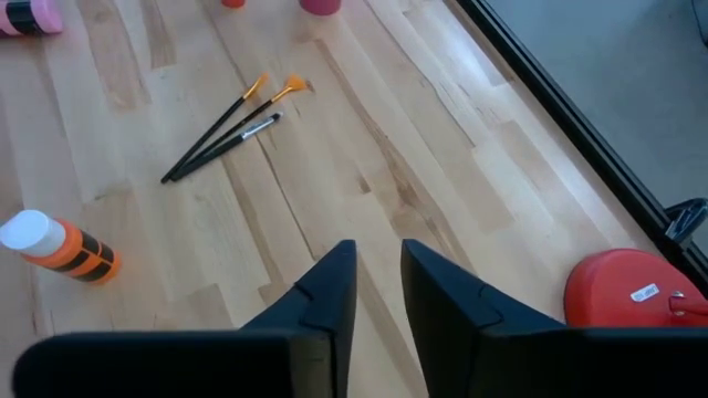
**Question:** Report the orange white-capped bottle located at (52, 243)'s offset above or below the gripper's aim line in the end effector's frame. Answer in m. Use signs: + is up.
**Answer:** -0.058

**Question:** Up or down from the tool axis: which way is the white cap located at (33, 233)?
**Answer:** down

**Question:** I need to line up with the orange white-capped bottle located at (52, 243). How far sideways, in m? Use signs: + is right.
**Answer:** -0.212

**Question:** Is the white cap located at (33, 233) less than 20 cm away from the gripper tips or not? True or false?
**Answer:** False.

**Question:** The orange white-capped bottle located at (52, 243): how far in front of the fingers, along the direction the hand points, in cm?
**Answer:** 11.6

